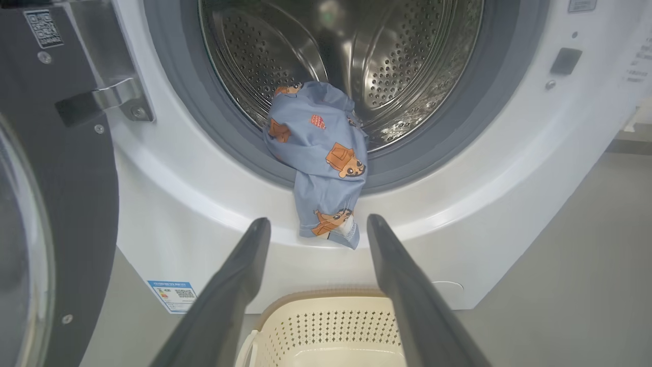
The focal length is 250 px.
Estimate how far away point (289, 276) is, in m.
0.386
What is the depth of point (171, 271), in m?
0.368
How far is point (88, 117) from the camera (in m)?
0.181
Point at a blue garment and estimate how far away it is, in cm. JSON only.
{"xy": [316, 136], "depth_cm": 28.3}
